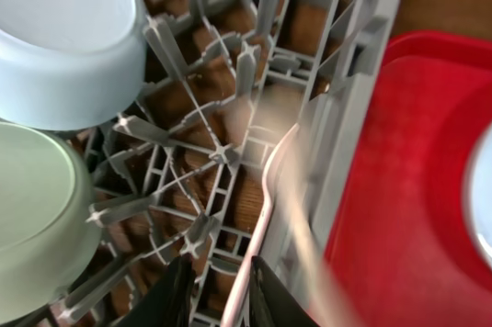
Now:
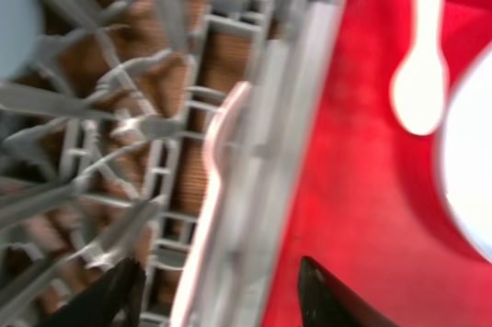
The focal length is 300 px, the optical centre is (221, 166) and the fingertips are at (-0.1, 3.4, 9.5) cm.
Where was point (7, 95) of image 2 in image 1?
[133, 125]
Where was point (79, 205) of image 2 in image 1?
[152, 215]
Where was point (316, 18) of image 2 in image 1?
[357, 83]
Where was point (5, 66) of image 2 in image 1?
[122, 104]
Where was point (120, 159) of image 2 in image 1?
[187, 180]
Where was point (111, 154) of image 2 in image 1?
[185, 175]
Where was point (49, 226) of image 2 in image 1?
[121, 232]
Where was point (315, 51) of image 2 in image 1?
[357, 107]
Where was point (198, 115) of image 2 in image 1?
[253, 148]
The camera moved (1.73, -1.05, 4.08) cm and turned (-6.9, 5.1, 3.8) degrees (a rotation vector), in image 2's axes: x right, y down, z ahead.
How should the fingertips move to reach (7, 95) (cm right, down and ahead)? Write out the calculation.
In image 1: (133, 125)
Lens distortion: small
Corrected for the turn = (133, 125) rotated by (6.9, -5.1, -3.8) degrees = (97, 93)
Parallax in x = 97 - 7 = 90 px
Pixels from centre = 97 - 221 = -124 px
Depth = (focal length * move right - pixels from centre * move ahead) / parallax = (300 * 1.73 - (-124) * 4.08) / 90 = (519 - (-505.92)) / 90 = 1024.92 / 90 = 11.4 cm
Right of the camera = (x - centre x) * depth / focal length = (7 - 221) * 11.4 / 300 = -8.1 cm
Down from the camera = (y - centre y) * depth / focal length = (95 - 166) * 11.4 / 300 = -2.7 cm
Offset = (right, down, depth) - fingertips = (-8.1, -2.7, 11.4) - (-0.1, 3.4, 9.5) = (-8.0, -6.1, 1.9) cm
Is that point where the fingertips would close? no
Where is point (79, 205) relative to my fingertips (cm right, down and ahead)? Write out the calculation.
In image 1: (152, 215)
Lens distortion: small
Corrected for the turn = (152, 215) rotated by (6.9, -5.1, -3.8) degrees = (127, 185)
Parallax in x = 127 - 79 = 48 px
Pixels from centre = 127 - 221 = -94 px
Depth = (focal length * move right - pixels from centre * move ahead) / parallax = (300 * 1.73 - (-94) * 4.08) / 48 = (519 - (-383.52)) / 48 = 902.52 / 48 = 18.8 cm
Right of the camera = (x - centre x) * depth / focal length = (79 - 221) * 18.8 / 300 = -8.9 cm
Down from the camera = (y - centre y) * depth / focal length = (205 - 166) * 18.8 / 300 = 2.4 cm
Offset = (right, down, depth) - fingertips = (-8.9, 2.4, 18.8) - (-0.1, 3.4, 9.5) = (-8.8, -1.0, 9.3) cm
Is that point where the fingertips would close? no
